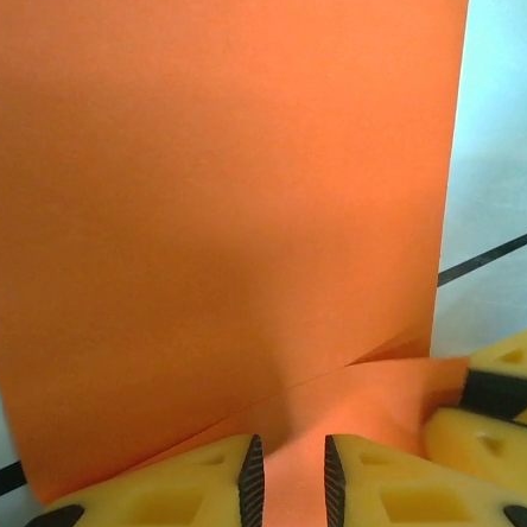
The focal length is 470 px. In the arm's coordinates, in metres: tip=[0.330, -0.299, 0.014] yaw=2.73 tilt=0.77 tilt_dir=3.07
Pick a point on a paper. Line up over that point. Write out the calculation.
Paper: at (205, 210)
Going straight down, the gripper lands at: (278, 446)
Offset right in the image ≈ -0.014 m
Offset up in the image ≈ 0.050 m
Image right, in the arm's axes = (cos(yaw), sin(yaw)) = (cos(2.73), sin(2.73)) = (-0.916, 0.400)
Image up, in the arm's axes = (-sin(yaw), cos(yaw)) = (-0.400, -0.916)
Move = offset right * image right + offset up * image up = -0.014 * (-0.916, 0.400) + 0.050 * (-0.400, -0.916) = (-0.007, -0.051) m
Goal = tip + move = (0.330, -0.299) + (-0.007, -0.051) = (0.323, -0.350) m
Distance to move = sqrt((-0.007)^2 + (-0.051)^2) = 0.051 m
Lined up before the move (within 0.02 m)? 0.051 >= 0.02, so no
